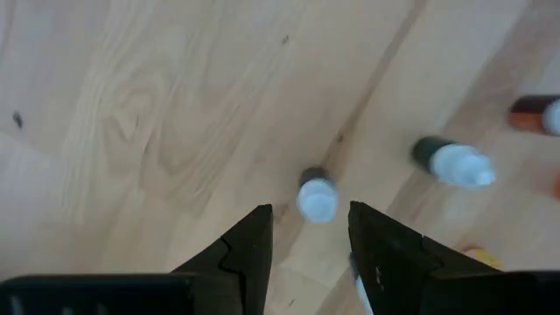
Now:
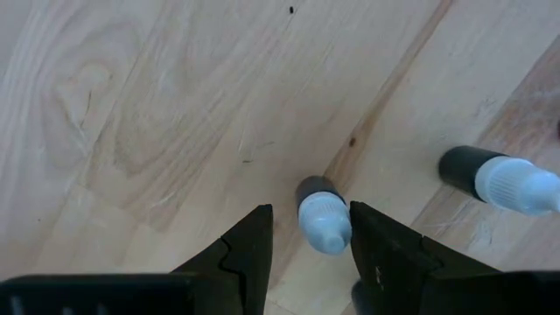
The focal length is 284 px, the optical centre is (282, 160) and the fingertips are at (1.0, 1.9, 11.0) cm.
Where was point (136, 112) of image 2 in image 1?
[173, 127]
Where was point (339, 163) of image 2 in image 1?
[332, 155]
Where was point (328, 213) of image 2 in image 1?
[323, 196]
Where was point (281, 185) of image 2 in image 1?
[287, 175]
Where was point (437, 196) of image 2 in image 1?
[413, 178]
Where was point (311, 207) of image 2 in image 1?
[308, 191]
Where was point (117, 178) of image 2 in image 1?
[161, 178]
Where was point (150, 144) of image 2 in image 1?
[184, 151]
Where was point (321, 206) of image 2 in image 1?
[317, 191]
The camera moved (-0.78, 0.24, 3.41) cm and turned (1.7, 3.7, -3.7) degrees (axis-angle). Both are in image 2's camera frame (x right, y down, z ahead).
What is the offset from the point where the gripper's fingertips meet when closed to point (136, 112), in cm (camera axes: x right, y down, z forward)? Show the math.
In image 1: (173, 127)
Lens distortion: small
With the camera's turn undone = (173, 127) rotated by (-1.7, -3.7, 3.7) degrees = (154, 127)
Shift in x = 154 − 136 = 18 px
Pixels from centre = 154 − 282 = -128 px
Depth = (focal length × move right − pixels from centre × move ahead) ÷ shift = (284 × (-0.78) − (-128) × 3.41) ÷ 18 = (-221.52 − (-436.48)) ÷ 18 = 214.96 ÷ 18 = 11.9 cm
Right of the camera = (x − centre x) × depth ÷ focal length = (136 − 282) × 11.9 ÷ 284 = -6.1 cm
Down from the camera = (y − centre y) × depth ÷ focal length = (112 − 160) × 11.9 ÷ 284 = -2.0 cm
From the fingertips = (right, down, depth) − fingertips = (-6.1, -2.0, 11.9) − (1.0, 1.9, 11.0) = (-7.1, -3.9, 0.9) cm
Would the fingertips close on that exact spot? no
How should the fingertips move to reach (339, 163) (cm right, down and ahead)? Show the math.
In image 1: (332, 155)
Lens distortion: small
With the camera's turn undone = (332, 155) rotated by (-1.7, -3.7, 3.7) degrees = (313, 166)
Shift in x = 313 − 339 = -26 px
Pixels from centre = 313 − 282 = 31 px
Depth = (focal length × move right − pixels from centre × move ahead) ÷ shift = (284 × (-0.78) − 31 × 3.41) ÷ (-26) = (-221.52 − 105.71) ÷ (-26) = -327.23 ÷ (-26) = 12.6 cm
Right of the camera = (x − centre x) × depth ÷ focal length = (339 − 282) × 12.6 ÷ 284 = 2.5 cm
Down from the camera = (y − centre y) × depth ÷ focal length = (163 − 160) × 12.6 ÷ 284 = 0.1 cm
From the fingertips = (right, down, depth) − fingertips = (2.5, 0.1, 12.6) − (1.0, 1.9, 11.0) = (1.5, -1.8, 1.6) cm
Would the fingertips close on that exact spot? no
